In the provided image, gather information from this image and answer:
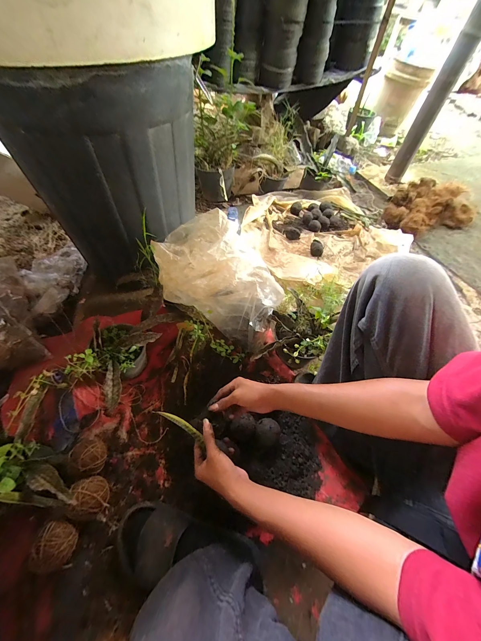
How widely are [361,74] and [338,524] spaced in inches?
77.60

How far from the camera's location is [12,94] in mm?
384

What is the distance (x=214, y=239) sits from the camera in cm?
61.9

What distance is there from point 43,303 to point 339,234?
3.738 feet

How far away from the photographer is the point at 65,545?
41.5 cm

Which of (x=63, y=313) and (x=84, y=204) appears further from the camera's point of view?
(x=63, y=313)

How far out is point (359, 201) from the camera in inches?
50.46

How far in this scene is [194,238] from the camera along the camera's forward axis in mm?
649

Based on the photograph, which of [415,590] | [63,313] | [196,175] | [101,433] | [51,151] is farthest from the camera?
[196,175]

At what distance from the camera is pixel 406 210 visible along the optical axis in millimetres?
1114

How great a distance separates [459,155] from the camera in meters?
1.758

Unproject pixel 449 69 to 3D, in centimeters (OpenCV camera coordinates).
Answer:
(92.8, -111.6, 106.7)

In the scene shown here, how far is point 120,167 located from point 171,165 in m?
0.121

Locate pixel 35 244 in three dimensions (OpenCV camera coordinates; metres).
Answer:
(-0.770, -0.288, 0.904)

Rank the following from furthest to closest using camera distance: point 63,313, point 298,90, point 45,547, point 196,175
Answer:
point 298,90, point 196,175, point 63,313, point 45,547

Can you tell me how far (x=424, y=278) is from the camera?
330 millimetres

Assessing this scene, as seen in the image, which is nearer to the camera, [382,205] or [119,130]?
[119,130]

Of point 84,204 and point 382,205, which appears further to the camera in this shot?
point 382,205

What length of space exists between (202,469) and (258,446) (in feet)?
0.600

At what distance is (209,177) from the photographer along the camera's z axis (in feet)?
3.653

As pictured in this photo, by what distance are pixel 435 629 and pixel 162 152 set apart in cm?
77.6

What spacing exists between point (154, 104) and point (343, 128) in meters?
1.826

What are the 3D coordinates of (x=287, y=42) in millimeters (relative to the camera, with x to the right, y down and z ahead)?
(214, -1263, 1091)
